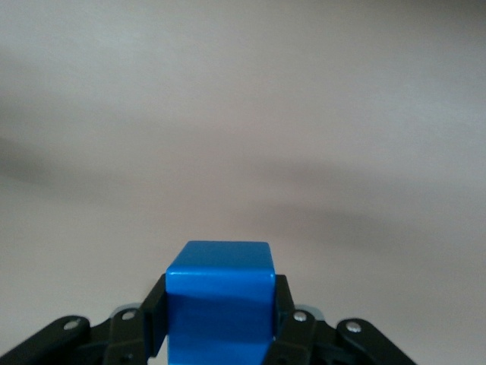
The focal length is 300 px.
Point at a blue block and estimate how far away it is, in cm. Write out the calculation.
Location: (220, 283)
Edges: (168, 303), (272, 303)
Apparent size = 272 − 168 = 104 px
Real size ≈ 4.7 cm
Depth = focal length × real size ÷ apparent size = 300 × 4.7 ÷ 104 = 13.6 cm
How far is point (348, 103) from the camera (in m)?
0.445
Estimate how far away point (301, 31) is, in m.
0.417
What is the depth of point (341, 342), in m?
0.103
